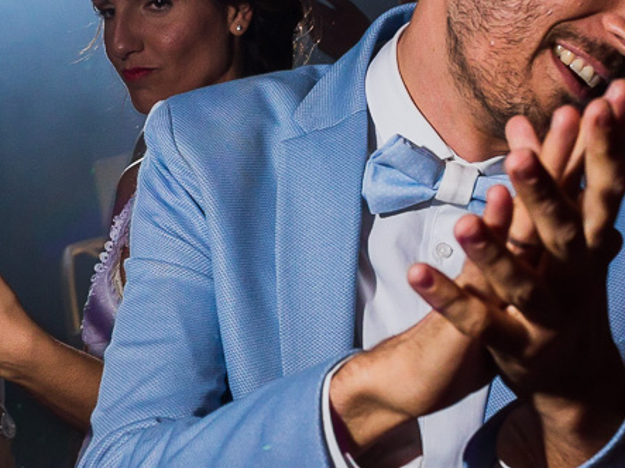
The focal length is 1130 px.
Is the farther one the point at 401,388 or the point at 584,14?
the point at 584,14

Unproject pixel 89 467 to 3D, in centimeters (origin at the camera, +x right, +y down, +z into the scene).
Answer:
(-18, 18, 88)

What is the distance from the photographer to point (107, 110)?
6.03 metres

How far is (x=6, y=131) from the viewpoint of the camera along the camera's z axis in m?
5.84

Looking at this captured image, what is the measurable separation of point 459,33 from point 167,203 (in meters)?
0.28

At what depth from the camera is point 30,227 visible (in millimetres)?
5783

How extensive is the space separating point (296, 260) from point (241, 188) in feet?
0.25

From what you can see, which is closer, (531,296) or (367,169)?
(531,296)

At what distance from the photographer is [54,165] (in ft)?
19.3

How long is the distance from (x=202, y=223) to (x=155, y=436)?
195 millimetres

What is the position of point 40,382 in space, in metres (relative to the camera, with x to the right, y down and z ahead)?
(-0.29, 0.16, 1.20)

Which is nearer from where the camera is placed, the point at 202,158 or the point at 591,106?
the point at 591,106

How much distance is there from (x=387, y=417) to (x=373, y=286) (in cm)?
31

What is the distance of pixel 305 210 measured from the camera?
37.0 inches

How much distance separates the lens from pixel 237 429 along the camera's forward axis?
75cm

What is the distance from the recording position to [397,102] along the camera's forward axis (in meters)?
1.04

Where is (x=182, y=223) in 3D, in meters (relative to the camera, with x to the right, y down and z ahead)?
(-0.11, -0.01, 0.95)

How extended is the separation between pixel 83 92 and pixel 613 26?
5.33 m

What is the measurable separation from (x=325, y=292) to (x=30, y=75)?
17.3 ft

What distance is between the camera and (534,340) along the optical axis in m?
0.67

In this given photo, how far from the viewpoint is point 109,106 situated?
604cm
